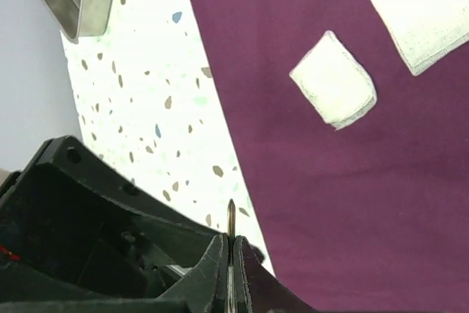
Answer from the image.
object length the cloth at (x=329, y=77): 7.0 centimeters.
